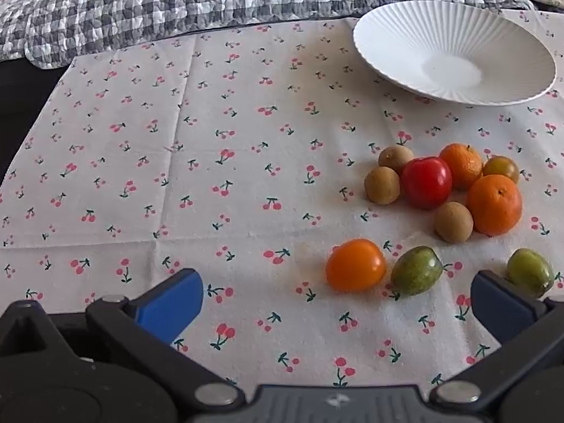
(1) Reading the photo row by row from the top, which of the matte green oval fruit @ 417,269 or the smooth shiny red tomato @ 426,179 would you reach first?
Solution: The smooth shiny red tomato
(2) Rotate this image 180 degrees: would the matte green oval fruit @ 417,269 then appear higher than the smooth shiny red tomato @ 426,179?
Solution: Yes
